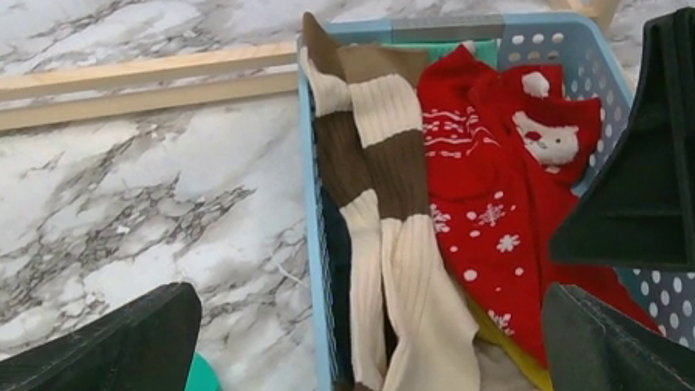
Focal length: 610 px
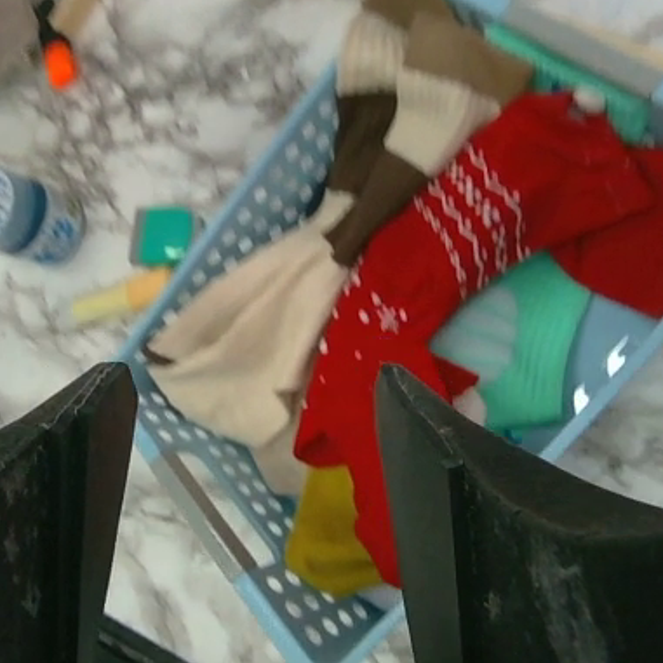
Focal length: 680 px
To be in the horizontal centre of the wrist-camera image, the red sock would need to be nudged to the left.
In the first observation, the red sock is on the right.
